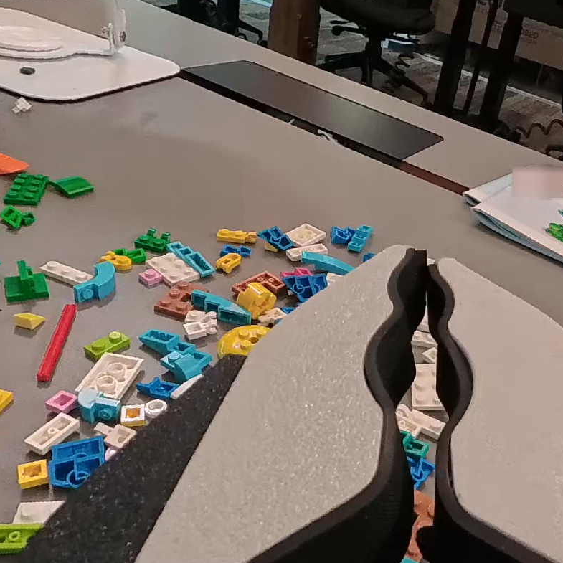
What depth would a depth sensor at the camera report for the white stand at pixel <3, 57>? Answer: The camera depth at the white stand at pixel <3, 57> is 56.9cm.
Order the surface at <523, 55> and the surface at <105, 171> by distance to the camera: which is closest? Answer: Of the surface at <523, 55> and the surface at <105, 171>, the camera is closer to the surface at <105, 171>.
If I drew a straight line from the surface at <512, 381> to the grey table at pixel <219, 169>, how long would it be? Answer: The segment joining the surface at <512, 381> and the grey table at pixel <219, 169> has a length of 37.9cm.
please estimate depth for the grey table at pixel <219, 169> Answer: Along the camera's viewing axis, the grey table at pixel <219, 169> is 44.2cm out.
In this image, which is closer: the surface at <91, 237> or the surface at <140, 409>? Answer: Out of the surface at <91, 237> and the surface at <140, 409>, closest to the camera is the surface at <140, 409>.
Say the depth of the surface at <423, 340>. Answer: The photo places the surface at <423, 340> at a depth of 28.7cm.
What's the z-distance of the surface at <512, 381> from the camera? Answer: The range from the camera to the surface at <512, 381> is 8.2cm.
